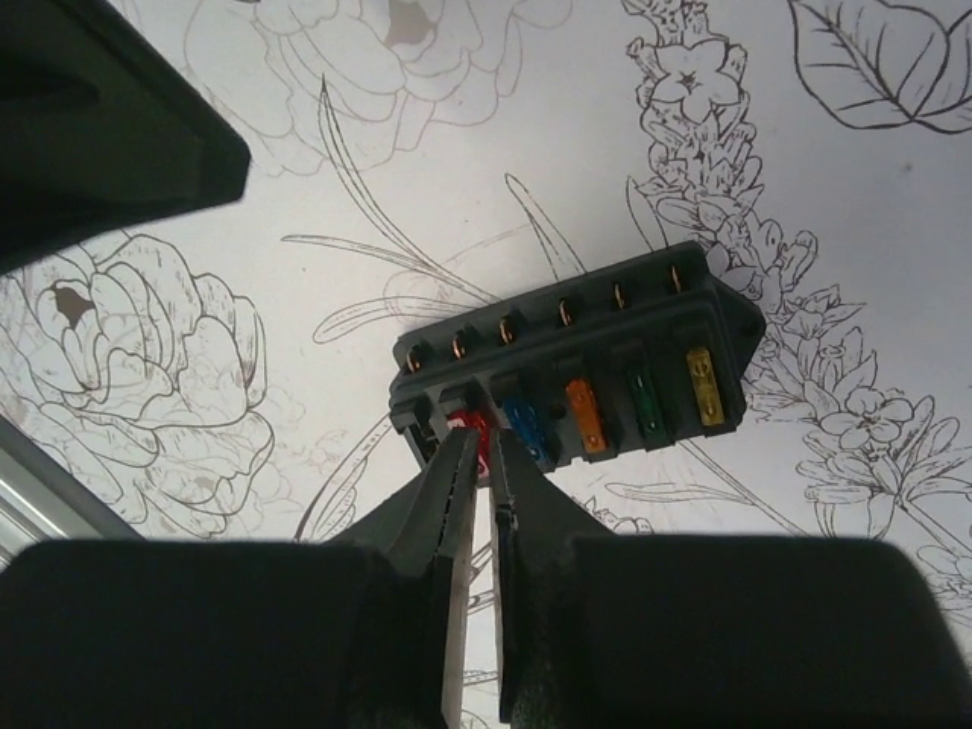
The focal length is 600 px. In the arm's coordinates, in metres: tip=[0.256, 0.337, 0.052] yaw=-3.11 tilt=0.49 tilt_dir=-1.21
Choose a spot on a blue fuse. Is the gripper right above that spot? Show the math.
Blue fuse: pixel (521, 413)
Spot straight below the gripper: (481, 408)
Gap right in the picture ≈ 0.011 m
Gap up in the picture ≈ 0.002 m
Picture right, in the arm's axes = (cos(yaw), sin(yaw)) = (cos(-3.11), sin(-3.11)) = (-1.000, -0.032)
Picture up, in the arm's axes = (-sin(yaw), cos(yaw)) = (0.032, -1.000)
Move = gap right × picture right + gap up × picture up = 0.011 × (-1.000, -0.032) + 0.002 × (0.032, -1.000) = (-0.011, -0.002) m
New position = tip + move = (0.256, 0.337) + (-0.011, -0.002) = (0.245, 0.335) m
Distance to move = √((-0.011)² + (-0.002)²) = 0.011 m
Lined up (within 0.02 m)? 0.011 < 0.02, so yes
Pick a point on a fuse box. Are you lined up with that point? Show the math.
Fuse box: pixel (605, 363)
Spot straight below the gripper: (481, 408)
Gap right in the picture ≈ 0.032 m
Gap up in the picture ≈ 0.015 m
Picture right, in the arm's axes = (cos(yaw), sin(yaw)) = (cos(-3.11), sin(-3.11)) = (-1.000, -0.032)
Picture up, in the arm's axes = (-sin(yaw), cos(yaw)) = (0.032, -1.000)
Move = gap right × picture right + gap up × picture up = 0.032 × (-1.000, -0.032) + 0.015 × (0.032, -1.000) = (-0.032, -0.016) m
New position = tip + move = (0.256, 0.337) + (-0.032, -0.016) = (0.224, 0.321) m
Distance to move = √((-0.032)² + (-0.016)²) = 0.036 m
Lined up (within 0.02 m)? 0.036 ≥ 0.02, so no
